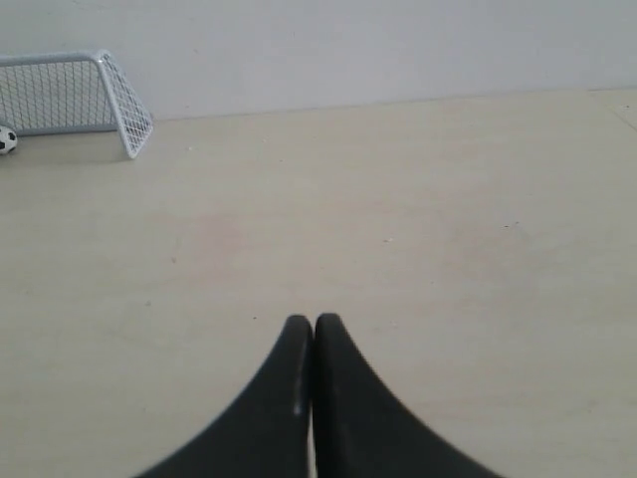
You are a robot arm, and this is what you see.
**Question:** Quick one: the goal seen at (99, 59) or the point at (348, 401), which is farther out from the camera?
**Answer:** the goal seen at (99, 59)

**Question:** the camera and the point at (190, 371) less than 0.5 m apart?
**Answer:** yep

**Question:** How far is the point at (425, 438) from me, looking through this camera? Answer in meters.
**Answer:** roughly 0.069 m

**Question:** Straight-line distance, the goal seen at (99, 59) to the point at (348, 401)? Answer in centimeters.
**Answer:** roughly 54.5 cm

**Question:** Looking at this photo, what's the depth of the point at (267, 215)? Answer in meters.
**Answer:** roughly 0.467 m

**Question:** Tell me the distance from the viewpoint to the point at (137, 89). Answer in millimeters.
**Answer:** roughly 648 mm

